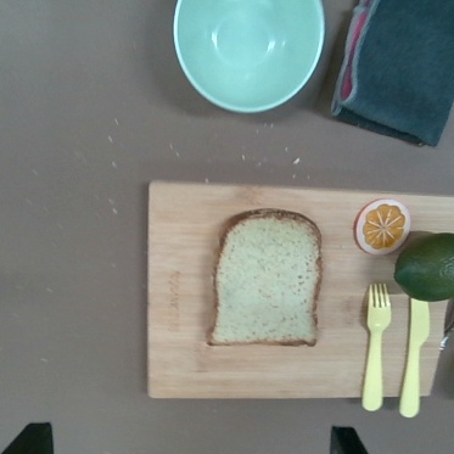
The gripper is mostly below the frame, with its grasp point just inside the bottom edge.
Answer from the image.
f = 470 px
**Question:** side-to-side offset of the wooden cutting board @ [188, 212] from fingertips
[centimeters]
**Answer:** 2.4 cm to the left.

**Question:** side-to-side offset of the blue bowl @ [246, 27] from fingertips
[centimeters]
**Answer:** 3.0 cm to the right.

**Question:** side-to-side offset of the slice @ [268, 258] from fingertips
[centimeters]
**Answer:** 5.5 cm to the right.

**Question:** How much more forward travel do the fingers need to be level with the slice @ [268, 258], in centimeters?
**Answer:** 31.0 cm.

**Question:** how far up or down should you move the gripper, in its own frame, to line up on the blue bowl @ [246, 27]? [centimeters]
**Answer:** 23.7 cm up.

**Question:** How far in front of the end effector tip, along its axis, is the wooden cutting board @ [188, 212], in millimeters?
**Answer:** 303 mm.

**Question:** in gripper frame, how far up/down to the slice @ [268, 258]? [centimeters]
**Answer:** 3.1 cm up.

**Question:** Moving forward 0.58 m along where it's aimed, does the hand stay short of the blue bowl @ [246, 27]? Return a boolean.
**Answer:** False

